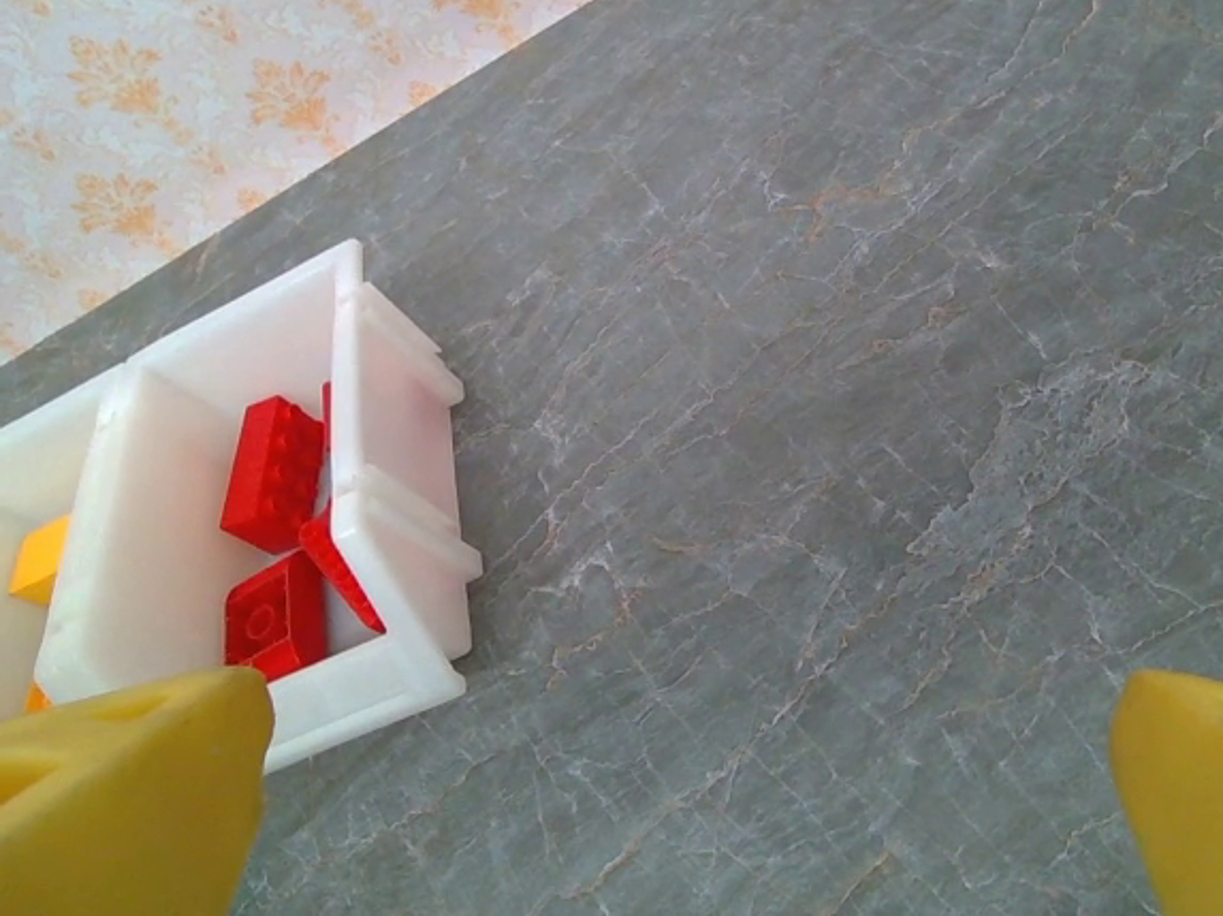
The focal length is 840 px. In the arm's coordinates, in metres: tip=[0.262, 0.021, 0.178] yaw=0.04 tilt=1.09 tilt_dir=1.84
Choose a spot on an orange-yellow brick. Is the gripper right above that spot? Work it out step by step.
Orange-yellow brick: at (39, 554)
Where the gripper would land: (950, 849)
Gap right in the picture ~ -0.386 m
Gap up in the picture ~ 0.131 m
Picture right, in the arm's axes = (cos(yaw), sin(yaw)) = (cos(0.04), sin(0.04)) = (0.999, 0.040)
Picture up, in the arm's axes = (-sin(yaw), cos(yaw)) = (-0.040, 0.999)
Move = gap right * picture right + gap up * picture up = -0.386 * (0.999, 0.040) + 0.131 * (-0.040, 0.999) = (-0.391, 0.115) m
Target = tip + move = (0.262, 0.021) + (-0.391, 0.115) = (-0.129, 0.136) m
Distance to move = sqrt((-0.391)**2 + 0.115**2) = 0.408 m
Lined up (within 0.02 m)? 0.408 >= 0.02, so no
